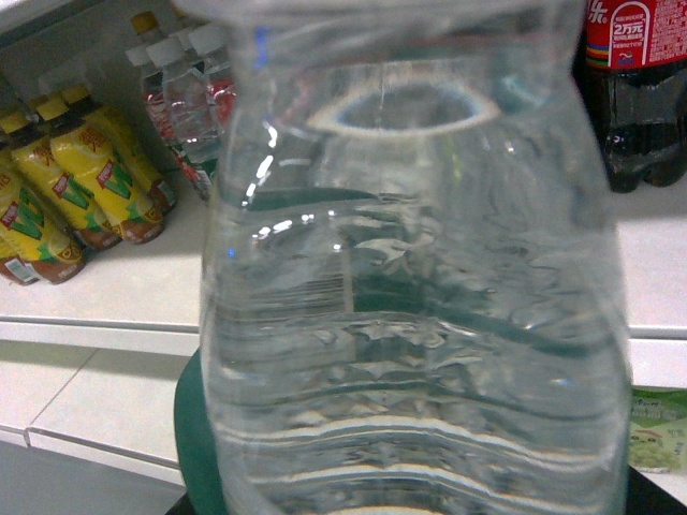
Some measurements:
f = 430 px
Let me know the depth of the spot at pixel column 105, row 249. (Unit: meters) The depth is 0.631 meters.
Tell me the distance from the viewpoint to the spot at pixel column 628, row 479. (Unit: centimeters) Estimated at 7.6 centimeters.
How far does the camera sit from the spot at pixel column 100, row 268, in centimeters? It's about 59.1 centimeters away.
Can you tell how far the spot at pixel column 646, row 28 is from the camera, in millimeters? Roughly 278 millimeters from the viewpoint.
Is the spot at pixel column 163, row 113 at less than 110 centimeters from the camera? Yes.
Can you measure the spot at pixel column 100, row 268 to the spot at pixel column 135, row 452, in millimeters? I get 289 millimeters.
